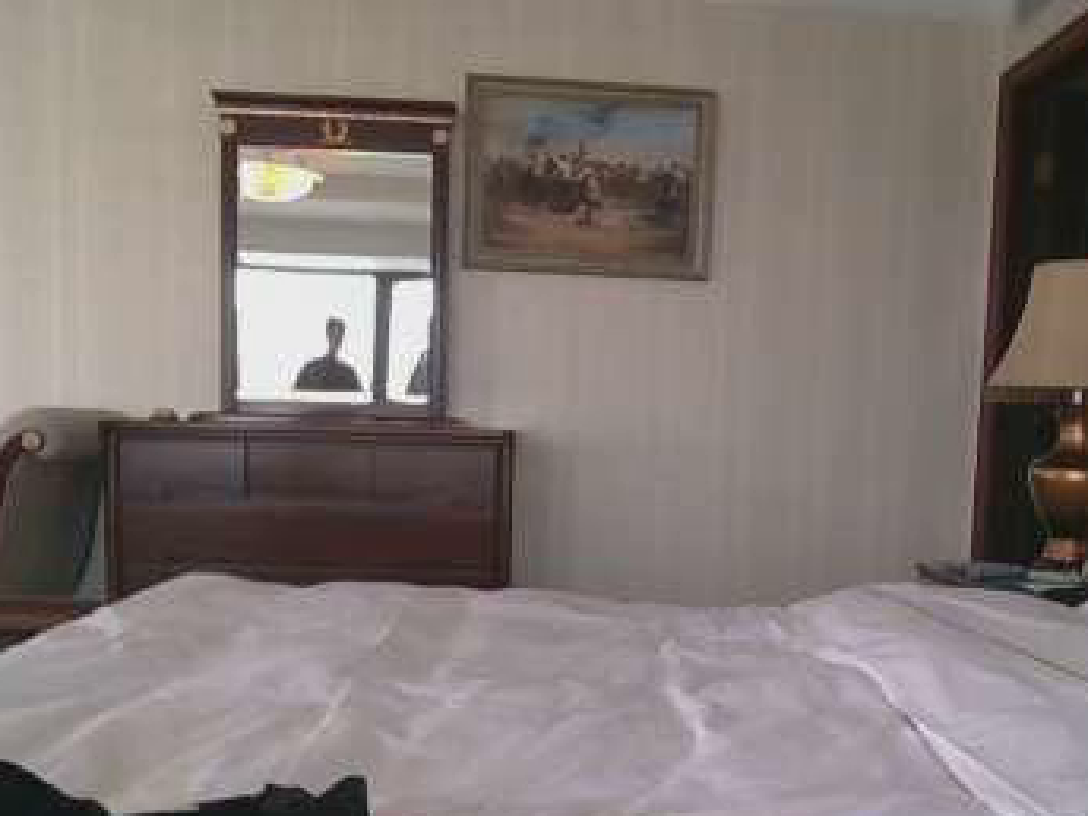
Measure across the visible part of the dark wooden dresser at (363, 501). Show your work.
Real size ≈ 106.5 cm
Edges: (110, 508), (511, 498)
Size in pixels = √((511 - 110)² + (508 - 498)²) = 401 px
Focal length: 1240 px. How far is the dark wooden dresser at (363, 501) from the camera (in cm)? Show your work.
Depth = focal length × real size / size in pixels = 1240 × 106.5 / 401 = 329.3 cm
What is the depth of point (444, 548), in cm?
338.1
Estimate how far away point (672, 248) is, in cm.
378.5
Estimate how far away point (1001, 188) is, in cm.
379.9
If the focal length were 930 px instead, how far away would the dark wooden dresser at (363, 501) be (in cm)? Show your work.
Depth = focal length × real size / size in pixels = 930 × 106.5 / 401 = 247.0 cm
